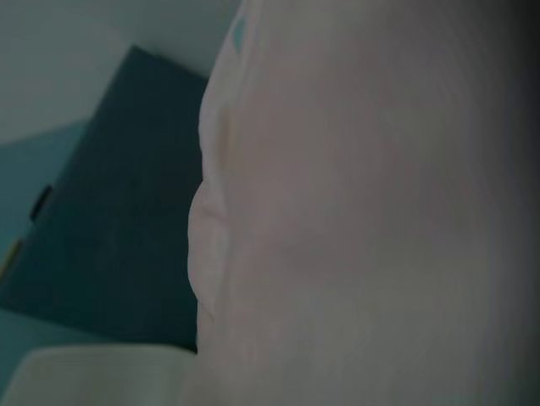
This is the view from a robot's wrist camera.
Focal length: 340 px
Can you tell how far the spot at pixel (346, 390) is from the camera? around 10.4 centimetres
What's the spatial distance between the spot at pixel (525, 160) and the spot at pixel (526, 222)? around 3.4 centimetres
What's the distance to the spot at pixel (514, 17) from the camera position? around 18.4 centimetres
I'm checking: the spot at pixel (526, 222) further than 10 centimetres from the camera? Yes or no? yes
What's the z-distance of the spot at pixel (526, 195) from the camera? around 18.5 centimetres
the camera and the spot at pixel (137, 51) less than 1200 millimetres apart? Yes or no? yes
